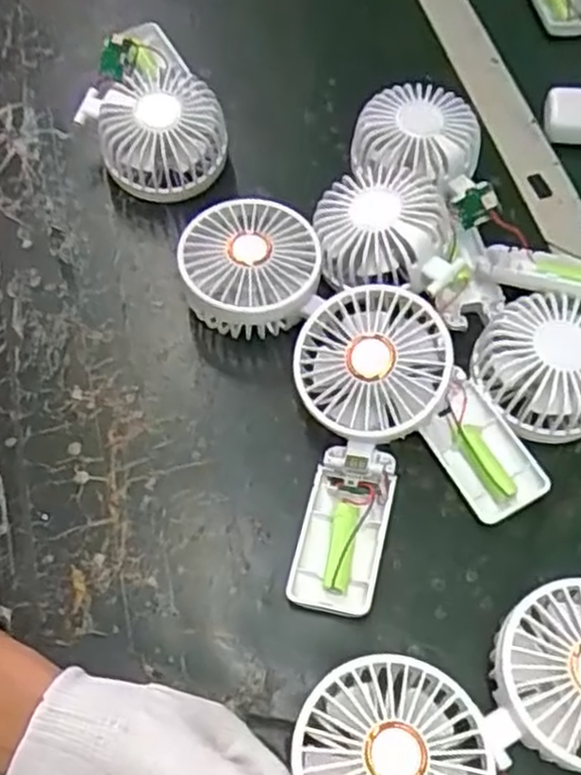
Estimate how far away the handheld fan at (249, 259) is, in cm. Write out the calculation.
Endpoints: (177, 268), (321, 268)
True size ≈ 9.1 cm
Size in the image = 321 − 177 = 144 px
Focal length ≈ 730 px
Depth = focal length × true size ÷ size in the image = 730 × 9.1 ÷ 144 = 46.1 cm
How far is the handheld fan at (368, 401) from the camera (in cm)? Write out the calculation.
Endpoints: (397, 286), (291, 603)
True size ≈ 18.2 cm
Size in the image = √((397 − 291)² + (603 − 286)²) = 334 px
Depth = focal length × true size ÷ size in the image = 730 × 18.2 ÷ 334 = 39.8 cm
